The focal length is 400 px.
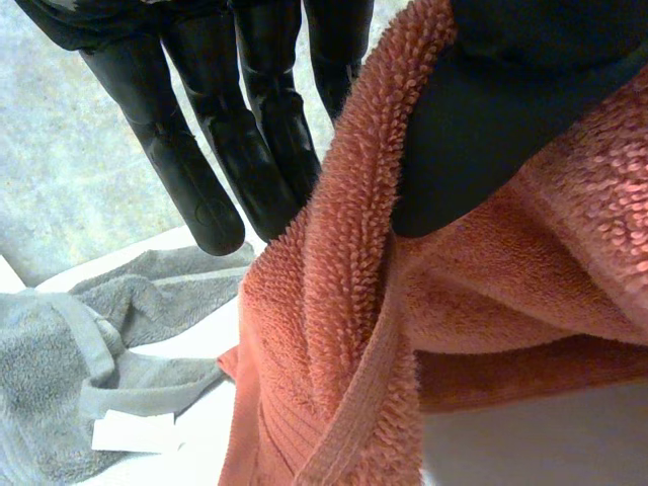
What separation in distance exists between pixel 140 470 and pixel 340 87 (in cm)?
24.2

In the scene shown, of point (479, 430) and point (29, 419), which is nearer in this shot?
point (479, 430)

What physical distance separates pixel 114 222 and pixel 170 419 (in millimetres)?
483

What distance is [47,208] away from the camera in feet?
1.991

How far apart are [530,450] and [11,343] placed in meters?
0.351

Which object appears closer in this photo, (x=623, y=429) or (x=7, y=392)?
(x=623, y=429)

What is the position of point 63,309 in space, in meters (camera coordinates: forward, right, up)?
(0.334, -0.222, -0.053)

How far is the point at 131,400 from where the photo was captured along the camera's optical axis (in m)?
0.245

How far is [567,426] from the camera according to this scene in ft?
0.610

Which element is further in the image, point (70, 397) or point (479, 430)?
point (70, 397)

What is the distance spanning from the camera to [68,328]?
0.320m

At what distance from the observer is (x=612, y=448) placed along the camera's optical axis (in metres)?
0.172

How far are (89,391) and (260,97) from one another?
0.216m

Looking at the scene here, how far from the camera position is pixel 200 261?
40.0 centimetres

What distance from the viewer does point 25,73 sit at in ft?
1.766

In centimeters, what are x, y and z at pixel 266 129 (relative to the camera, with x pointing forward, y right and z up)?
(13.8, -2.0, 4.1)

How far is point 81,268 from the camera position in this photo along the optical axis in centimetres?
63.2

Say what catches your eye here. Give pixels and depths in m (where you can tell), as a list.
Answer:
- pinched towel [344, 303]
- white label [138, 432]: 0.232 m
- grey towel [91, 365]: 0.309 m
